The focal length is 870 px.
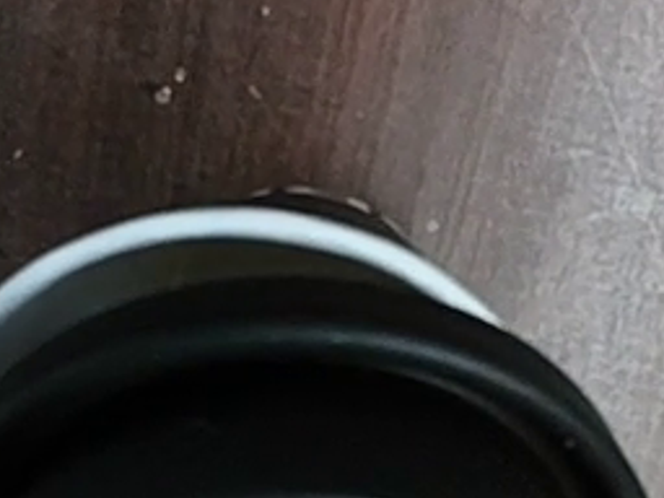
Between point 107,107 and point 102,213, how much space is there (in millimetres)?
26

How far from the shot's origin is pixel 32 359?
0.255ft

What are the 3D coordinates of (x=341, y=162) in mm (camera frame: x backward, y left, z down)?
(-199, -2, -20)

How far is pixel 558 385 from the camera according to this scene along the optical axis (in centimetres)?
8.1

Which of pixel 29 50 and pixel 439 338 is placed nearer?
pixel 439 338

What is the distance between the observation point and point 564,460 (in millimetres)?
81

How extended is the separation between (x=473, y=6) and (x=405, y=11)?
1.5 cm

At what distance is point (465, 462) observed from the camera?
7.2 cm

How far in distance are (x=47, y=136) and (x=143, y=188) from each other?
0.03m

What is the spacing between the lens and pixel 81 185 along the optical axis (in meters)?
0.20

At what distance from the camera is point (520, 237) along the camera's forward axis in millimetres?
201

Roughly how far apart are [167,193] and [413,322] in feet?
0.44

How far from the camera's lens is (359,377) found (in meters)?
0.08

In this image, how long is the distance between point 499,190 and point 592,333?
4.2 cm

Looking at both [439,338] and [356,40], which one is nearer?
[439,338]

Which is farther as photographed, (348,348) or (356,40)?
(356,40)

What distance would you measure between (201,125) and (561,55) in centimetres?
8.4

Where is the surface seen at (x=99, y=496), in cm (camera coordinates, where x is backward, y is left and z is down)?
(-6.8, 1.9, 2.0)

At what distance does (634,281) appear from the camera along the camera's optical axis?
0.20 m

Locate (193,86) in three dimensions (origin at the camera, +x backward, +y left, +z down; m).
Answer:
(-0.196, 0.032, -0.037)

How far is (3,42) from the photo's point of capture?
19.5 centimetres
